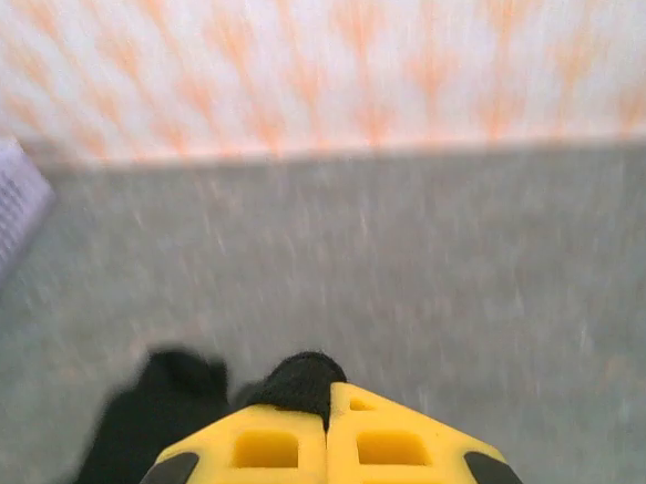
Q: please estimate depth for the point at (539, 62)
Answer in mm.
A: About 435 millimetres
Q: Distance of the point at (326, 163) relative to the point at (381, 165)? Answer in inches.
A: About 2.8 inches
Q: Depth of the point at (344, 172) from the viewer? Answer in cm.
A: About 53.9 centimetres
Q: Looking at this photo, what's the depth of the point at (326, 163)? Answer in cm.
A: About 55.4 centimetres
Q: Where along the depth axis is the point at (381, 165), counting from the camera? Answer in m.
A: About 0.531 metres
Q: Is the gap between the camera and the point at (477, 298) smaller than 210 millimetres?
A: No
